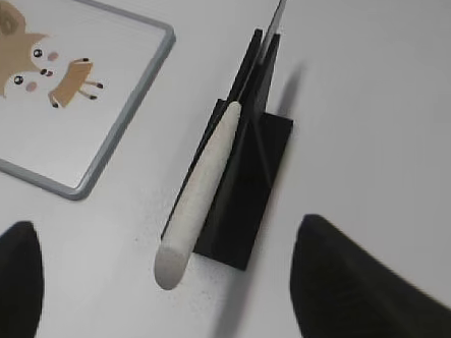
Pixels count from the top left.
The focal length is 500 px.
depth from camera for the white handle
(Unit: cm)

29 cm

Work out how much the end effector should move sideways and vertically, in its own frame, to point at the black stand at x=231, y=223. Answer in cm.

6 cm to the right / 17 cm down

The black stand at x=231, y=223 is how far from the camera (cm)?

44 cm

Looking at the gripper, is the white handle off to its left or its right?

right

